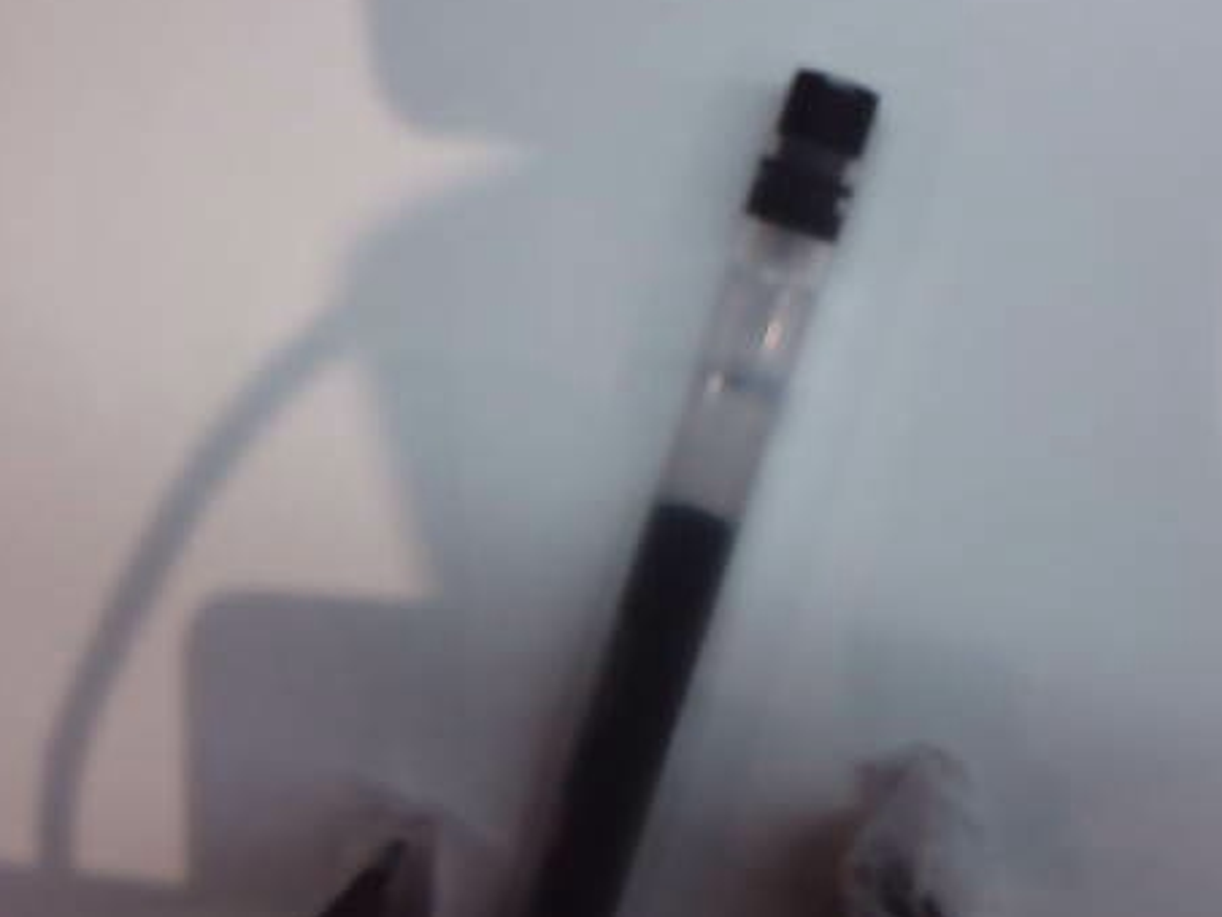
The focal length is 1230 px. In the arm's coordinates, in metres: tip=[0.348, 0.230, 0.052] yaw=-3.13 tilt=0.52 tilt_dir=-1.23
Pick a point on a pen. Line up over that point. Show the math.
Pen: at (696, 558)
Where the gripper would land: (670, 831)
Error right in the image ≈ 0.001 m
Error up in the image ≈ 0.023 m
Image right, in the arm's axes = (cos(yaw), sin(yaw)) = (cos(-3.13), sin(-3.13)) = (-1.000, -0.012)
Image up, in the arm's axes = (-sin(yaw), cos(yaw)) = (0.012, -1.000)
Move = error right · image right + error up · image up = 0.001 · (-1.000, -0.012) + 0.023 · (0.012, -1.000) = (-0.001, -0.023) m
Goal = tip + move = (0.348, 0.230) + (-0.001, -0.023) = (0.347, 0.207) m
Distance to move = √((-0.001)² + (-0.023)²) = 0.023 m
Lined up to begin with (within 0.02 m)? 0.023 ≥ 0.02, so no
